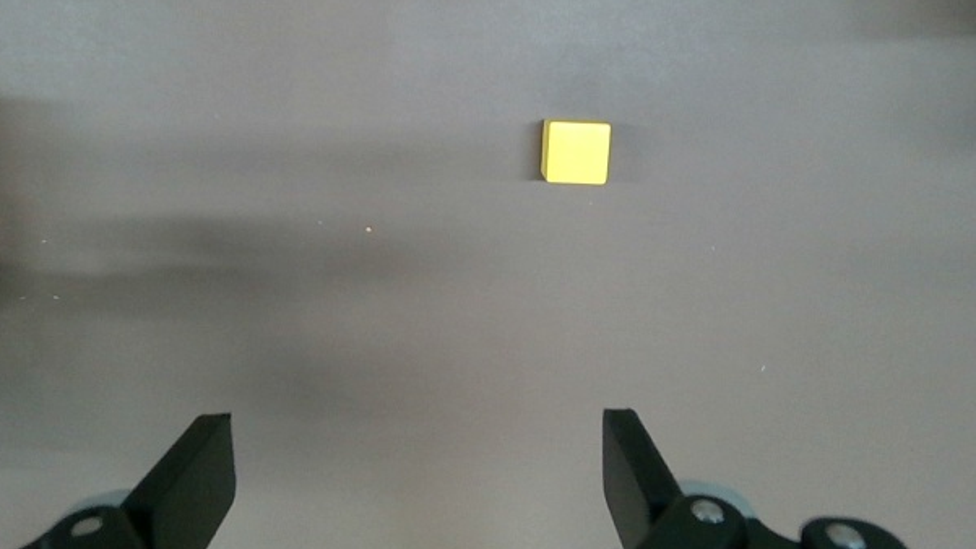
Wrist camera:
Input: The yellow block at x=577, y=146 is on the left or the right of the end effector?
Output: right
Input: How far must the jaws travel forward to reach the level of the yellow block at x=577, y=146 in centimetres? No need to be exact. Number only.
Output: 36
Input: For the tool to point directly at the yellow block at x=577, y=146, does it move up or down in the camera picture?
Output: up
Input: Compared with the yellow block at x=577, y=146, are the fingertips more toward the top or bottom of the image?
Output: bottom
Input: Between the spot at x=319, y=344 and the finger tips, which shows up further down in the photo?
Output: the finger tips
